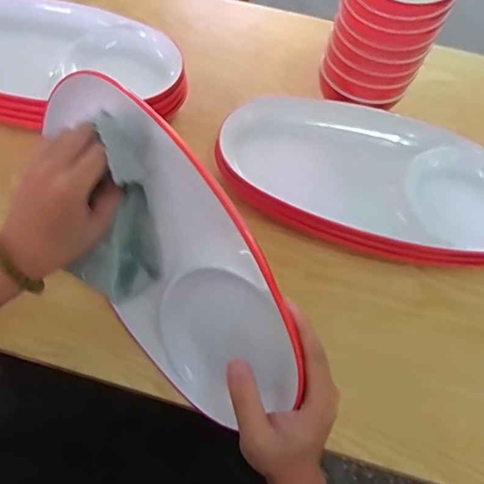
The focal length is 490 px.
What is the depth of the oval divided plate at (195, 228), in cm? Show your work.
Opposite edges: (61, 79), (236, 427)
Physical size ≈ 33.5 cm
Size in the image = √((236 − 61)² + (427 − 79)²) = 390 px
Distance = focal length × physical size ÷ size in the image = 490 × 33.5 ÷ 390 = 42.1 cm
